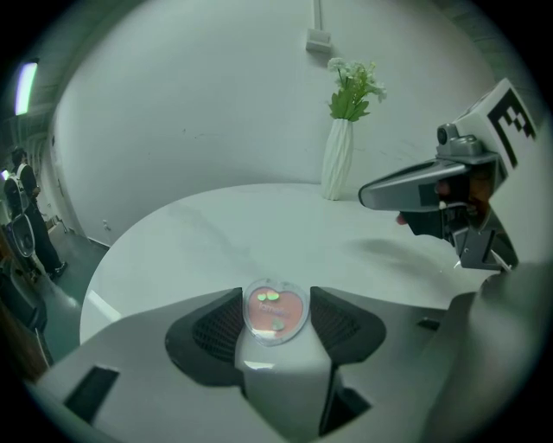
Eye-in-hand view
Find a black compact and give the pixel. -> This photo doesn't show any black compact.
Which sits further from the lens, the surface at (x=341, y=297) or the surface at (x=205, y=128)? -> The surface at (x=205, y=128).
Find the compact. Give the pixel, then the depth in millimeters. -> (x=275, y=311), 93 mm
